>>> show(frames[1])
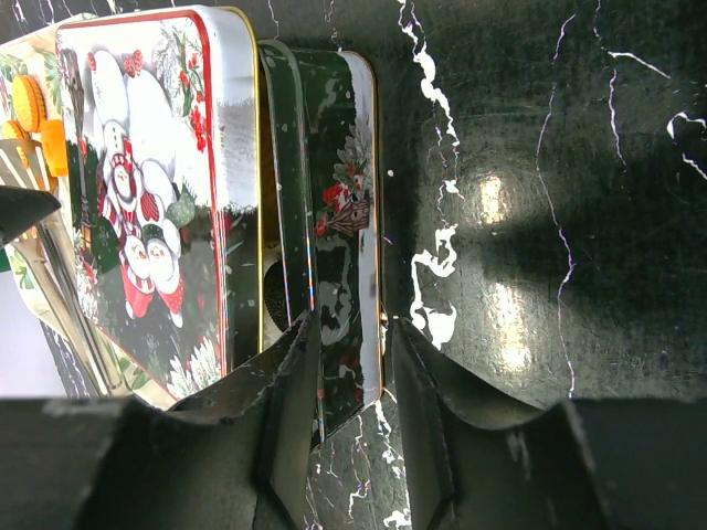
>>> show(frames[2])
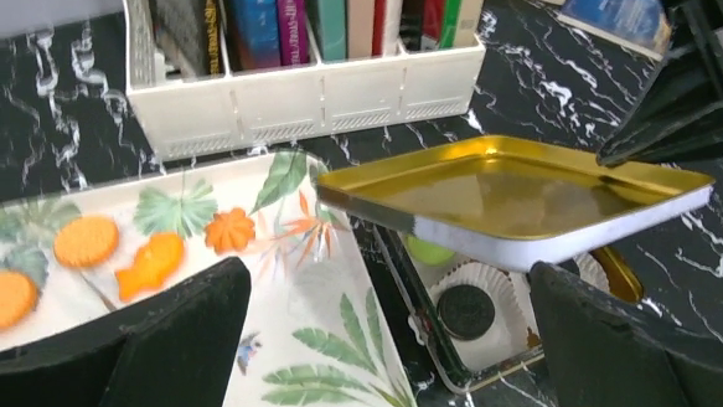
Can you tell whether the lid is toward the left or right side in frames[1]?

left

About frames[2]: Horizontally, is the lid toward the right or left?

right

